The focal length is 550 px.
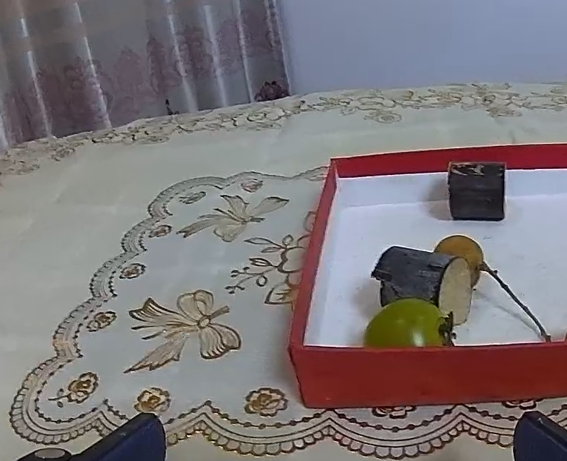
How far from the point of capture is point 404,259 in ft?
0.78

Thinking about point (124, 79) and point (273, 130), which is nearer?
point (273, 130)

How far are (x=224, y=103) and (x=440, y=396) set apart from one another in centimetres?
117.4

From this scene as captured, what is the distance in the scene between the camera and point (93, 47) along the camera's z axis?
942 mm

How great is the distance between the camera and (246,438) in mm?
206

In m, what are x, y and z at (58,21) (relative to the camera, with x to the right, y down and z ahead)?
(-0.409, -0.382, 0.896)

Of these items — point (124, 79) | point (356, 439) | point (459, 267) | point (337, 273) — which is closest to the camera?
point (356, 439)

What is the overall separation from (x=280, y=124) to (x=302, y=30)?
0.85 metres

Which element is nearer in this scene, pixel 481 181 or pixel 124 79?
pixel 481 181

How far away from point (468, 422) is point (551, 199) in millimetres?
194

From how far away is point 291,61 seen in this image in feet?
4.48

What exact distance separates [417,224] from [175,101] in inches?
38.67

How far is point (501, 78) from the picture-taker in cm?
112.8

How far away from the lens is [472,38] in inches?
44.05

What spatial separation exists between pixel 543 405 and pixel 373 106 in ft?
1.36

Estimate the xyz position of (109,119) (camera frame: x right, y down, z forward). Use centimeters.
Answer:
(-32.8, -21.0, 99.4)

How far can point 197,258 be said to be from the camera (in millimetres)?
341

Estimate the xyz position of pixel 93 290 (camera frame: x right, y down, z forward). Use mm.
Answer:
(-119, 35, 330)

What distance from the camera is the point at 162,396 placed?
23.6cm

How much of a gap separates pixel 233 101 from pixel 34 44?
533 millimetres

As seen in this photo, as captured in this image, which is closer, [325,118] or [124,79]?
[325,118]

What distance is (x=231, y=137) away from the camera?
53.6 centimetres

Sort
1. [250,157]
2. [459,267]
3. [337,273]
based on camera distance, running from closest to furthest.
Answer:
[459,267]
[337,273]
[250,157]
